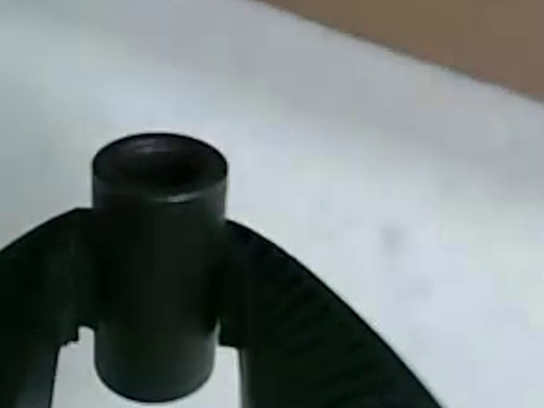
Input: The surface at [184, 195] is how far from the camera?
[a] 5 in
[b] 3 in
Output: a
Input: Please determine how far apart the surface at [320, 15] and the surface at [195, 381] are.
[a] 2 in
[b] 5 in
Output: b
Input: From the camera, how far is the surface at [214, 97]?
[a] 6 in
[b] 9 in
[c] 14 in
[d] 4 in
Output: b
Input: Tell me the distance between the camera and the surface at [171, 381].
[a] 5 in
[b] 46 in
[c] 11 in
[d] 22 in
Output: a
Input: What's the distance to the surface at [336, 69] from the camera position?
[a] 9 in
[b] 5 in
Output: a
